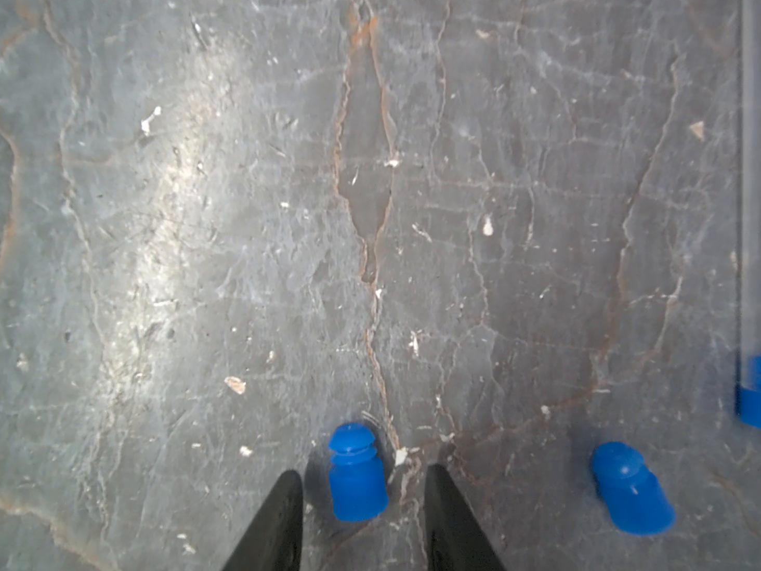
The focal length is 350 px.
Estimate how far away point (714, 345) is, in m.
0.117
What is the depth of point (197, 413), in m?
0.104
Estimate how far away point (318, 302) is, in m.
0.106
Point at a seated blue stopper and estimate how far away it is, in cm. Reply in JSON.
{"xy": [357, 481], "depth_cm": 9.7}
